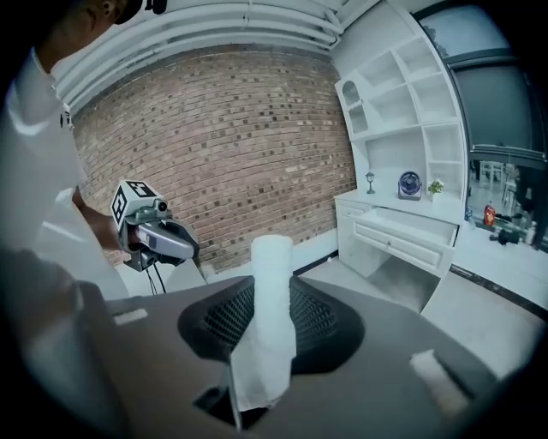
Which object has the greater depth, the roll located at column 271, row 284 or the point at column 279, row 205?
The point at column 279, row 205
From the camera, how far is the point at column 348, row 219?
43.4 in
Camera distance of the point at column 282, row 259?
4.1 in
What's the range from the camera to the point at column 166, row 277?
20.5 in
how far apart the roll located at column 271, row 284 and the point at column 348, row 219
47.6 in
